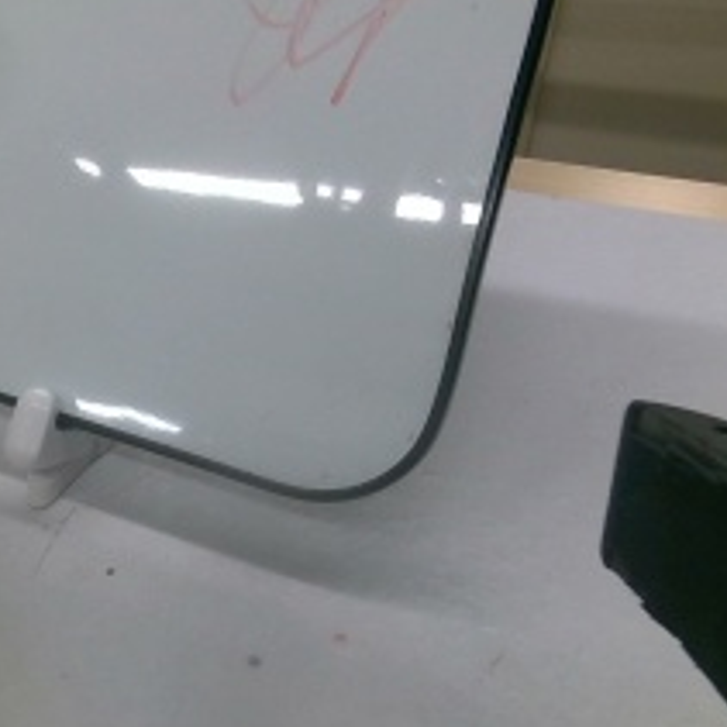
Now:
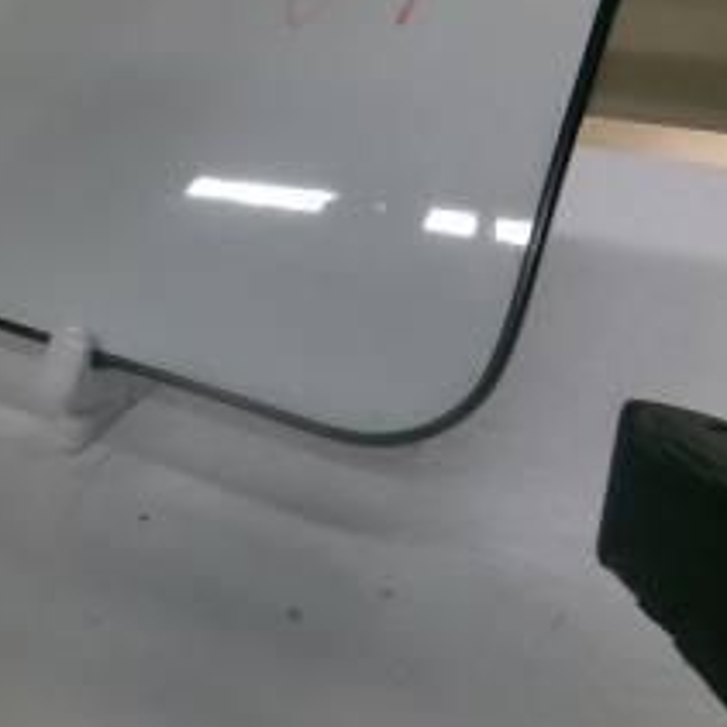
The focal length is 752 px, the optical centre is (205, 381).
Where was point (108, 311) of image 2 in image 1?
[71, 375]
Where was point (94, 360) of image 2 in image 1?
[59, 421]
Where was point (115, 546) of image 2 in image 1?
[82, 600]
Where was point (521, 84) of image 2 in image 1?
[447, 166]
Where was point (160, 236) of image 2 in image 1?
[119, 303]
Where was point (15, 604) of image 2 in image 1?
out of view
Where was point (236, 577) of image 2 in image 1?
[198, 627]
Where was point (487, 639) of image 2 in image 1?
[432, 679]
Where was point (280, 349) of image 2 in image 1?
[234, 410]
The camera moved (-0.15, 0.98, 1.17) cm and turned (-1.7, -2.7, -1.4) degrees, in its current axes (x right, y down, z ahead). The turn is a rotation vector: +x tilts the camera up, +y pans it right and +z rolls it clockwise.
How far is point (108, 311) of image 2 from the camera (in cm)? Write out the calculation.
Match in image 1: (71, 375)
Lens distortion: small
Without the rotation = (71, 375) rotated by (1.7, 2.7, 1.4) degrees = (108, 350)
Disparity in y = 350 - 311 = 39 px
Pixels from centre = 350 - 381 = -31 px
Depth = (focal length * move down - pixels from centre * move ahead) / disparity = (752 * 0.98 - (-31) * 1.17) / 39 = (736.96 - (-36.27)) / 39 = 773.23 / 39 = 19.8 cm
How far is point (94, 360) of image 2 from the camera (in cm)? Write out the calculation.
Match in image 1: (59, 421)
Lens distortion: small
Without the rotation = (59, 421) rotated by (1.7, 2.7, 1.4) degrees = (95, 395)
Disparity in y = 395 - 360 = 35 px
Pixels from centre = 395 - 381 = 14 px
Depth = (focal length * move down - pixels from centre * move ahead) / disparity = (752 * 0.98 - 14 * 1.17) / 35 = (736.96 - 16.38) / 35 = 720.58 / 35 = 20.6 cm
